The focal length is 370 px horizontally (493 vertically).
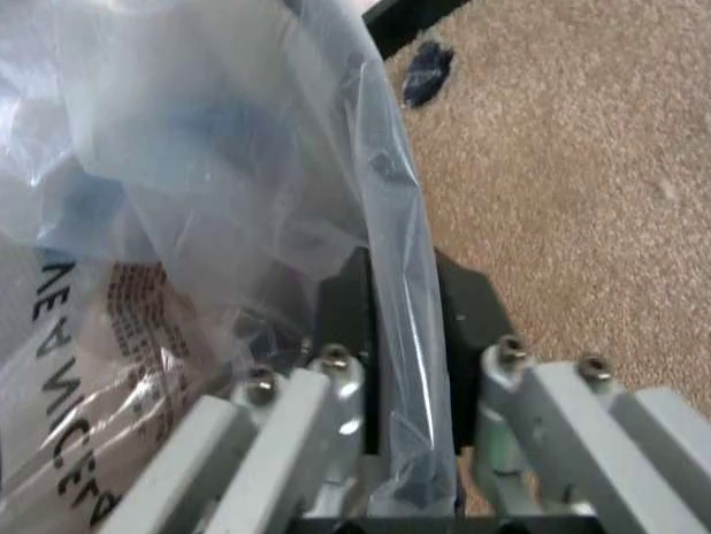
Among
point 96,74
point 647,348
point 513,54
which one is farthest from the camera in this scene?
point 513,54

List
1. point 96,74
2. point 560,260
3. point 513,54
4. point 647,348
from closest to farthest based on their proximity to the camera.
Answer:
point 96,74, point 647,348, point 560,260, point 513,54

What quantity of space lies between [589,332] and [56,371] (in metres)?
0.322

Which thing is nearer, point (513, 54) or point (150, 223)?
point (150, 223)

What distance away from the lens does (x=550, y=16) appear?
13.28 inches

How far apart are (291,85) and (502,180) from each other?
23.8 cm

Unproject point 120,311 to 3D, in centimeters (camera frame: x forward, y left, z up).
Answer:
(17.4, 11.0, -1.6)

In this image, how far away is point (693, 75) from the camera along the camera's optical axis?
28.3 cm

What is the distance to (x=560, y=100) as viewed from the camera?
31.9 centimetres

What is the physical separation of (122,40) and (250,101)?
5.1 centimetres

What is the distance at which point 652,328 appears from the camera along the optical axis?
0.259m

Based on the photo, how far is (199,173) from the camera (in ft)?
0.531

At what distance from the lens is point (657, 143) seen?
0.929ft

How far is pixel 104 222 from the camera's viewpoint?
0.546 feet

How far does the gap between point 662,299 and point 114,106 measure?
339 millimetres

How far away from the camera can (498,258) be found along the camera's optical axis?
1.024 feet

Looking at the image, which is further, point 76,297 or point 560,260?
point 560,260

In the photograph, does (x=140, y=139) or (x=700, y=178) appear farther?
(x=700, y=178)

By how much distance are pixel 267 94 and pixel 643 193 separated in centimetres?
28.5

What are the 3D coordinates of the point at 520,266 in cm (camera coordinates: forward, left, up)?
(30.3, -13.4, 0.0)

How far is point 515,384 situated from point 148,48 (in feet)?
0.509

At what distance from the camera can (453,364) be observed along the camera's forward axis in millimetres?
95

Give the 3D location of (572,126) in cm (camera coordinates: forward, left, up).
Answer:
(31.1, -18.2, 8.9)
